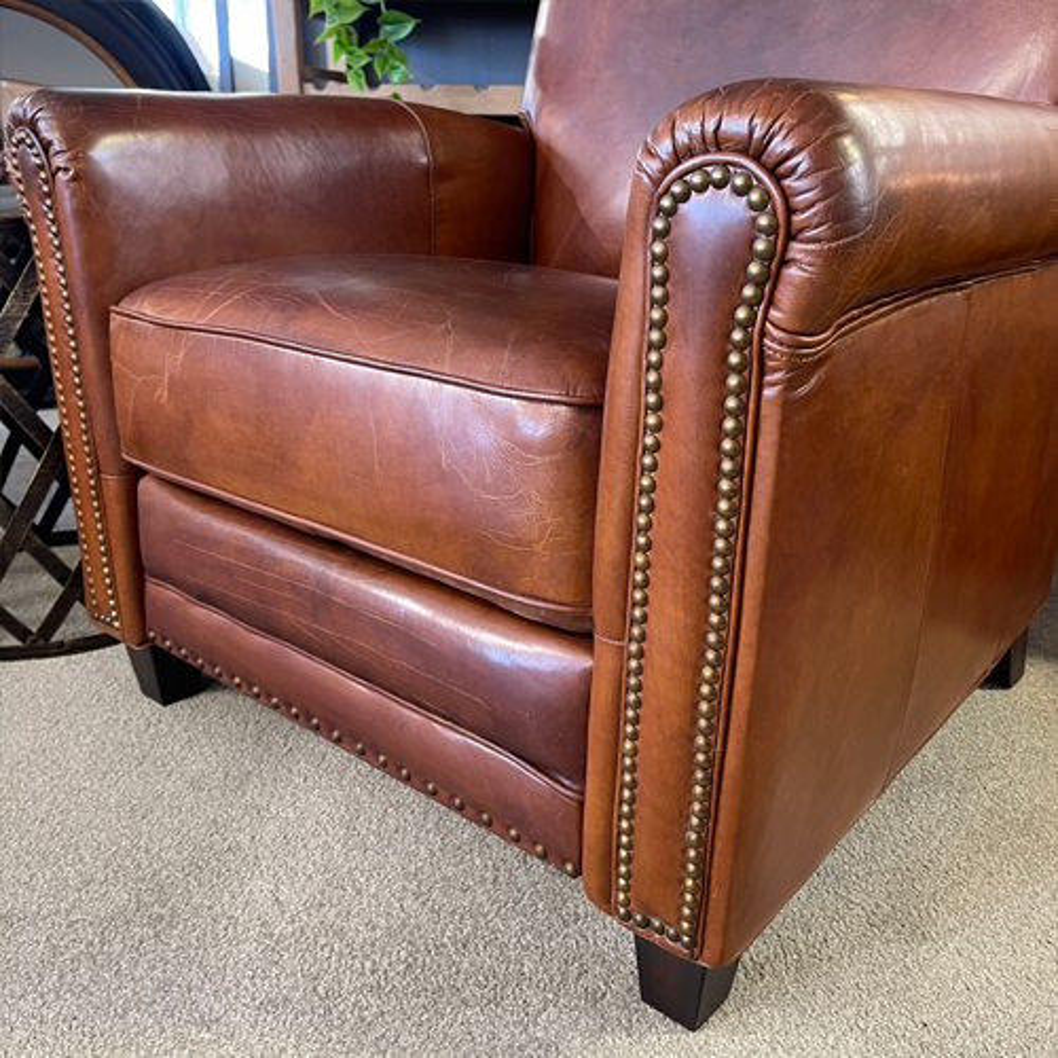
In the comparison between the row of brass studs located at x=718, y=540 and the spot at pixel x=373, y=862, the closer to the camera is the row of brass studs located at x=718, y=540.
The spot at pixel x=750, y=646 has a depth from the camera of 100cm.
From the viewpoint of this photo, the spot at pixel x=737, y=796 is 104cm away.
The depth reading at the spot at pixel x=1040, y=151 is 109cm.
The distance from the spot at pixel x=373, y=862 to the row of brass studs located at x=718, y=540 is 49cm.
